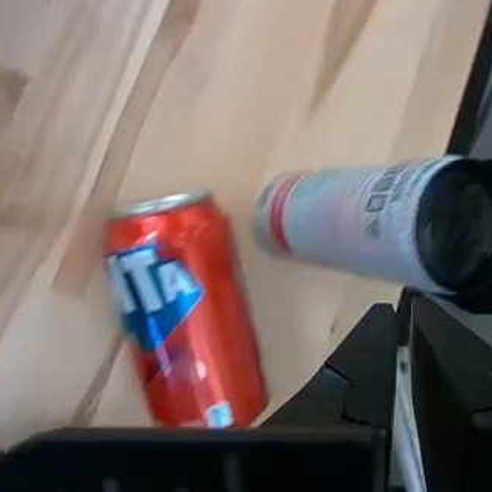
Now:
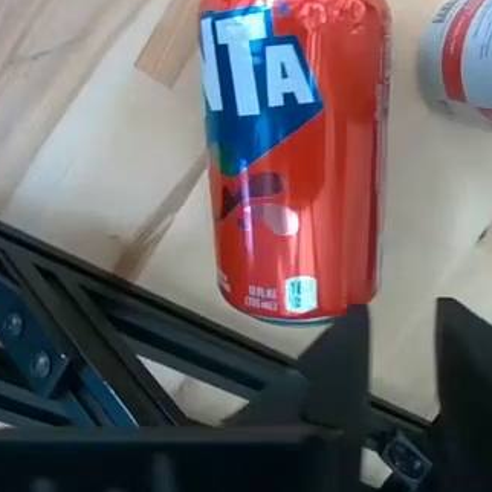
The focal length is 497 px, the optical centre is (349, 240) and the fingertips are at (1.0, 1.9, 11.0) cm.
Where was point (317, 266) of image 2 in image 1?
[226, 393]
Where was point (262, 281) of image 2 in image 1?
[189, 416]
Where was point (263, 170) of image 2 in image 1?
[174, 341]
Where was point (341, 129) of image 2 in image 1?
[216, 296]
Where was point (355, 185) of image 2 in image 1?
[234, 327]
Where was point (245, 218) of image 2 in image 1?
[168, 377]
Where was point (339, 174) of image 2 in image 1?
[223, 326]
